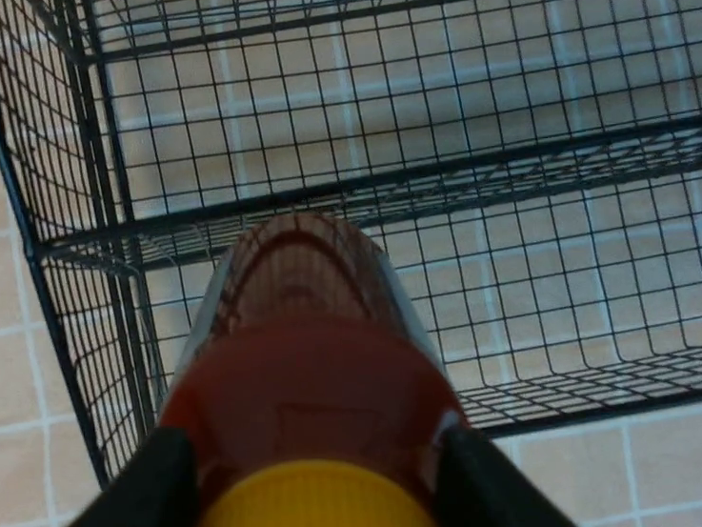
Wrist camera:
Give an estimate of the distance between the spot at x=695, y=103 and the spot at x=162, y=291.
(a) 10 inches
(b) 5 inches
(a)
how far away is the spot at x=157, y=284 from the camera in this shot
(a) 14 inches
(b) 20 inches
(a)
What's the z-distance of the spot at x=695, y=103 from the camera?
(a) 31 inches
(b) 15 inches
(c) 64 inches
(b)
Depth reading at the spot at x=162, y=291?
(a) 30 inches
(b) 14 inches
(b)
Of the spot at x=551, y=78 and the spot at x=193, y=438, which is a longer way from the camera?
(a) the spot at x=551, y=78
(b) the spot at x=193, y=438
(a)
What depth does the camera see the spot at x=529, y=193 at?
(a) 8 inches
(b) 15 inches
(b)
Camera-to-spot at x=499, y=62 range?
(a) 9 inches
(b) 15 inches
(b)
